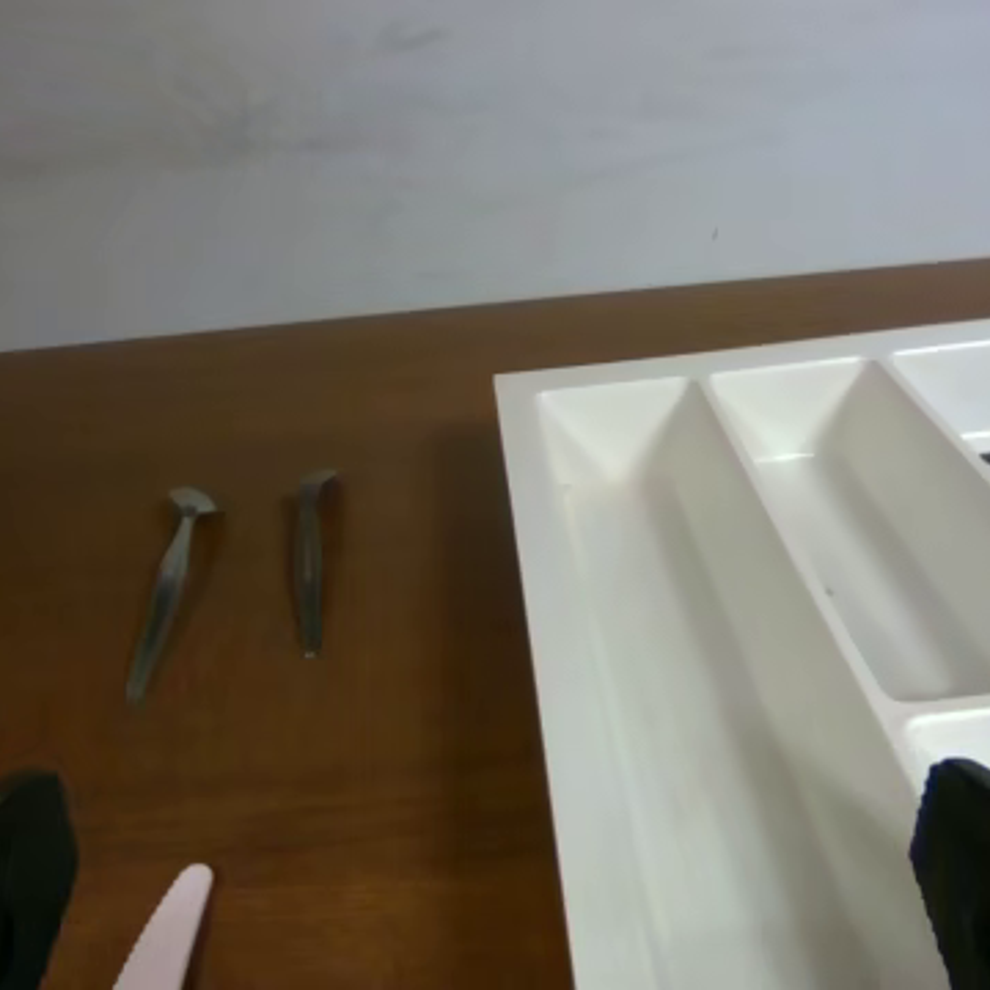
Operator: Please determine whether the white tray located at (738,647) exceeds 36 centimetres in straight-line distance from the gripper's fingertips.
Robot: No.
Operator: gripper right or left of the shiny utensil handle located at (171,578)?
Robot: right
